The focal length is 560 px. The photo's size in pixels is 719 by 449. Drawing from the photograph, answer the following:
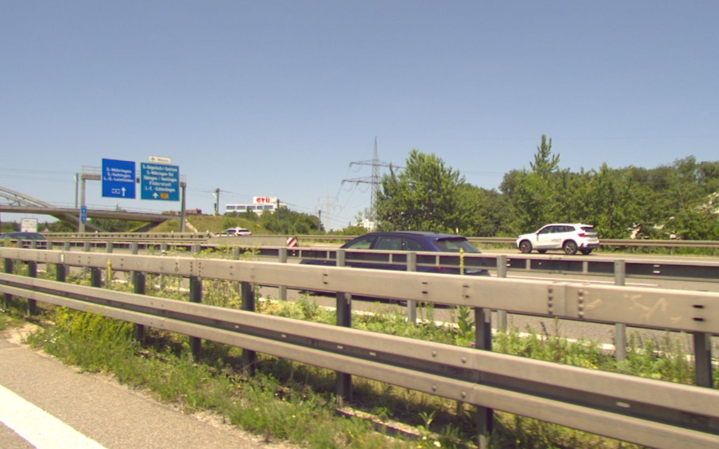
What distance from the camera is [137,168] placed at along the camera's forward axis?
72.4 meters

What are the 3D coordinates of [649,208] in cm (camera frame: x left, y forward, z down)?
(-1703, 3213, -88)

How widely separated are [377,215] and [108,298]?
39176 mm

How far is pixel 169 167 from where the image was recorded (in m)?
75.5

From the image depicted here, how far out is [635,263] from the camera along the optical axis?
5.39 m

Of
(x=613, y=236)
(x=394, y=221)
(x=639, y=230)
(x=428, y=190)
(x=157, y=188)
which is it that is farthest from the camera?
(x=157, y=188)

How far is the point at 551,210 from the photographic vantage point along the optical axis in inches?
1460

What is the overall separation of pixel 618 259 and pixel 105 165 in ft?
239

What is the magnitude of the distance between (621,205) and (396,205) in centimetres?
2030

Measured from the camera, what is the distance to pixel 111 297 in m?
12.6

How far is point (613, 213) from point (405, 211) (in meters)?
18.3

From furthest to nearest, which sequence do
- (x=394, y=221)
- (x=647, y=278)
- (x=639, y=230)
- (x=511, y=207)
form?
1. (x=394, y=221)
2. (x=511, y=207)
3. (x=639, y=230)
4. (x=647, y=278)

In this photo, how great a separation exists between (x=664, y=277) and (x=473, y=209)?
133 ft

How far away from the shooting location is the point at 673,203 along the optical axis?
32.5m

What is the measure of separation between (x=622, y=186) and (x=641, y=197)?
1561mm

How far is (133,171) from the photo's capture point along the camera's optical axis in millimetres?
72191

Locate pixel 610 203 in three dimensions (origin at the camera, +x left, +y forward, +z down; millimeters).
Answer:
(-15563, 34015, -1239)

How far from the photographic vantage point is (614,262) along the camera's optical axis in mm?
5370

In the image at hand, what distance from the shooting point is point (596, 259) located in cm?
569

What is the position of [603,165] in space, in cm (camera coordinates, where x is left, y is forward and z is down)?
(-1565, 3518, -368)

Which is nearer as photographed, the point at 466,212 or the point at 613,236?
the point at 613,236

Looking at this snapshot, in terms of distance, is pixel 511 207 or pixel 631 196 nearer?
pixel 631 196

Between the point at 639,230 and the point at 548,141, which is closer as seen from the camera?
the point at 639,230
